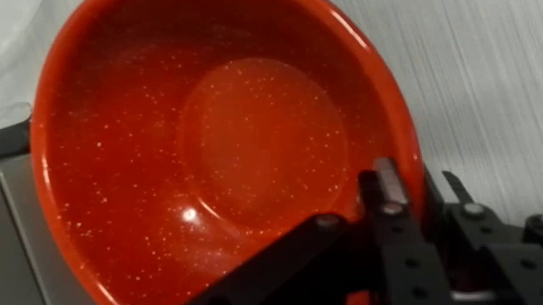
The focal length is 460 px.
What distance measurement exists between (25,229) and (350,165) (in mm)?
185

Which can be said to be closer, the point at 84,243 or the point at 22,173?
the point at 84,243

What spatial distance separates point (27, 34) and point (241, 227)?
19.4cm

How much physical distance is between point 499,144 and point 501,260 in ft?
0.331

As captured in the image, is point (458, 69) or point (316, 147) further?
point (316, 147)

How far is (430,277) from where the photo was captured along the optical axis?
0.298 ft

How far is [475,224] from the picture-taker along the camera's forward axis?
0.388ft

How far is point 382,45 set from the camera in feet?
0.651

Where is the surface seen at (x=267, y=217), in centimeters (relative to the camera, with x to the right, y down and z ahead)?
(-0.2, 3.3, 23.2)

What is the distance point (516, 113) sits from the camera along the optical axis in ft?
0.578

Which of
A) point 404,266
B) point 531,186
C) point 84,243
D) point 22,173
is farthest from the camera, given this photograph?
point 22,173

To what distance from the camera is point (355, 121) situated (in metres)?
0.194

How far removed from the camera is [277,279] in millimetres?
98

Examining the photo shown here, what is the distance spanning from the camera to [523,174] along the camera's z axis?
17.9cm

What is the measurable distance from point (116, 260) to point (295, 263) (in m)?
0.133

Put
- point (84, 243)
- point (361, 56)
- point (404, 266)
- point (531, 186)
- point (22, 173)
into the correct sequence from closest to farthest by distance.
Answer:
point (404, 266), point (361, 56), point (531, 186), point (84, 243), point (22, 173)

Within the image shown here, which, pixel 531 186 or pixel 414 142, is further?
pixel 531 186

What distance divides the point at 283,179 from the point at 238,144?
0.029 meters

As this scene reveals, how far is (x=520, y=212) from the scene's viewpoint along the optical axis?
18.2cm

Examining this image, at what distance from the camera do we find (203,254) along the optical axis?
0.231m

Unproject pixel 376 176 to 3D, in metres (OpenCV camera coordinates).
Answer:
(0.037, 0.009, 0.157)

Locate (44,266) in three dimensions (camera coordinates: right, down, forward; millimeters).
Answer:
(-125, 63, 271)

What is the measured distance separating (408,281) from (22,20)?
0.304 meters
